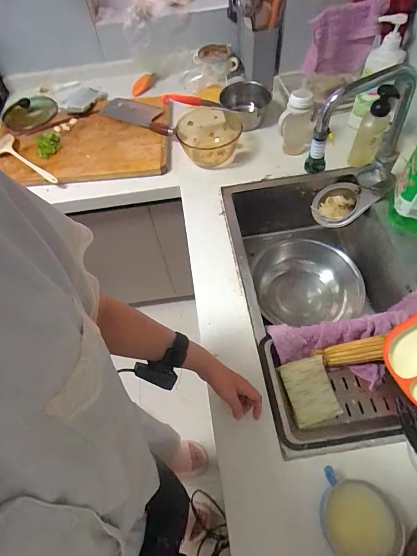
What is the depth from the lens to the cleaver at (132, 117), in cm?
101.4
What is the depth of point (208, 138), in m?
0.896
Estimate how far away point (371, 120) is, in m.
0.777
